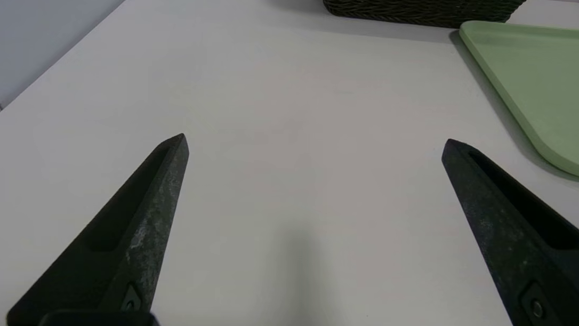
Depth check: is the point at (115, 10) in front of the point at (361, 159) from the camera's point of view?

No

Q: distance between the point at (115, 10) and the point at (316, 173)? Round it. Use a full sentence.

A straight line from the point at (115, 10) to the point at (316, 173) would be 14 inches long.

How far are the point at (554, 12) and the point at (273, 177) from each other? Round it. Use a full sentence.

The Euclidean distance from the point at (554, 12) to the point at (273, 177) measures 22 inches.

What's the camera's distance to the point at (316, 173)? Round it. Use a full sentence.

The range from the camera to the point at (316, 173) is 10 inches.

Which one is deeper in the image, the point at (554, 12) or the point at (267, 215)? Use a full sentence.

Comparing the point at (554, 12) and the point at (267, 215), the more distant object is the point at (554, 12).

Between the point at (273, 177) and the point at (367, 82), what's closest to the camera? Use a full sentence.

In this photo, of the point at (273, 177) and the point at (367, 82), the one closer to the camera is the point at (273, 177).

